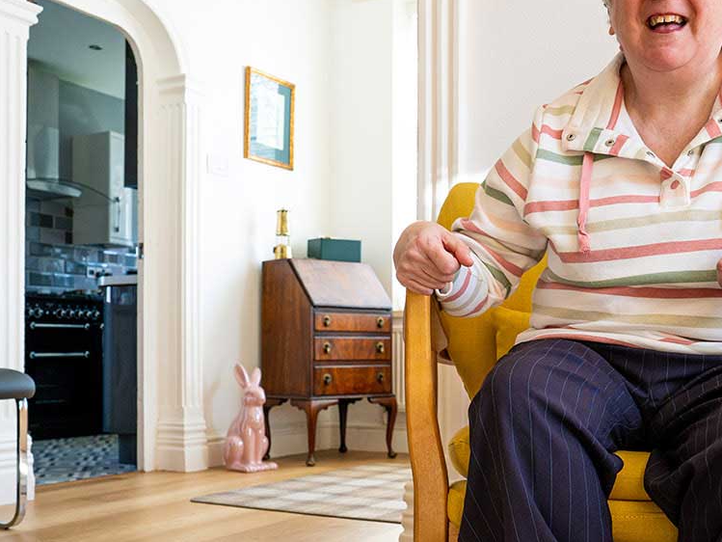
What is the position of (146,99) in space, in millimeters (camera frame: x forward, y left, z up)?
(4245, 973, 777)

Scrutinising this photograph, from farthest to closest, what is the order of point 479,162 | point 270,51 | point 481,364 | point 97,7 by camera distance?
point 270,51, point 97,7, point 479,162, point 481,364

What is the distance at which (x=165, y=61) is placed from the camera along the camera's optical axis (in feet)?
13.8

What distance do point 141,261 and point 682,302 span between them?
339 cm

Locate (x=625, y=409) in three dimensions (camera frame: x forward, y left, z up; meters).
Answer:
(1.02, -0.32, -0.17)

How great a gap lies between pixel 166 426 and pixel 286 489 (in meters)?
0.89

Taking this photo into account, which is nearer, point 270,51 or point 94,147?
point 270,51

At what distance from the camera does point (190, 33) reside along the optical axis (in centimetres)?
425

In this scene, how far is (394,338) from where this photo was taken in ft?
15.1

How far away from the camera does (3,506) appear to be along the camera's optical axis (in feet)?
10.2

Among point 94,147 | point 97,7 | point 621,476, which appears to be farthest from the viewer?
point 94,147

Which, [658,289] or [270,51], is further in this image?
[270,51]

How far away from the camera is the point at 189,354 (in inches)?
161

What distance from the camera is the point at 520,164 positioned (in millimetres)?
1220

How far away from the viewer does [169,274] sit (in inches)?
163

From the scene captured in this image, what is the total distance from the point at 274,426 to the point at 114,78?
4.16 metres

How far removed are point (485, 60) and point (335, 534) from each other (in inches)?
54.7

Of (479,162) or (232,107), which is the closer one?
(479,162)

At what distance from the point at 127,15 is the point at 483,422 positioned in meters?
3.62

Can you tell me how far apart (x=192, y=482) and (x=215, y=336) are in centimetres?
81

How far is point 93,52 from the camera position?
688 centimetres

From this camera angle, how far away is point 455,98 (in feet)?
6.85

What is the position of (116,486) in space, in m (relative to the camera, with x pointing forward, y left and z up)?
(3.57, 0.97, -0.86)
